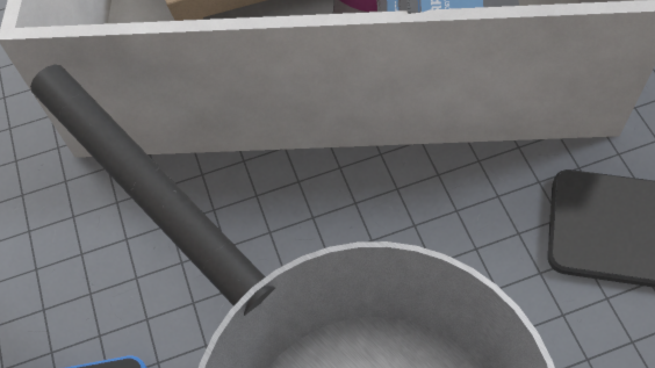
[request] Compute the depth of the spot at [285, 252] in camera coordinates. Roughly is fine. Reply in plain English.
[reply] In camera coordinates, the spot at [285, 252] has a depth of 48 centimeters.
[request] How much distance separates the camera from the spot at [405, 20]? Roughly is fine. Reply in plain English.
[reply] From the viewpoint of this photo, the spot at [405, 20] is 42 centimeters away.
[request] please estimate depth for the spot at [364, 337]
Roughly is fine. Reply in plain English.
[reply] The range from the camera to the spot at [364, 337] is 44 centimeters.
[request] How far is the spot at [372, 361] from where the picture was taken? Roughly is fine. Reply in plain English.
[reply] The camera is separated from the spot at [372, 361] by 43 centimeters.
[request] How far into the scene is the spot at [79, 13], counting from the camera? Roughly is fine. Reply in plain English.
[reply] In this image, the depth of the spot at [79, 13] is roughly 53 centimeters.
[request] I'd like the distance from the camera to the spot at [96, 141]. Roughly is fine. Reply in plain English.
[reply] Seen from the camera, the spot at [96, 141] lies at a depth of 39 centimeters.
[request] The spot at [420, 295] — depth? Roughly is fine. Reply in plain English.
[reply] The camera sees the spot at [420, 295] at a depth of 41 centimeters.
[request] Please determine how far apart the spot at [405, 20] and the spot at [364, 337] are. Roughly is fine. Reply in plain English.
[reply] The direct distance between the spot at [405, 20] and the spot at [364, 337] works out to 19 centimeters.
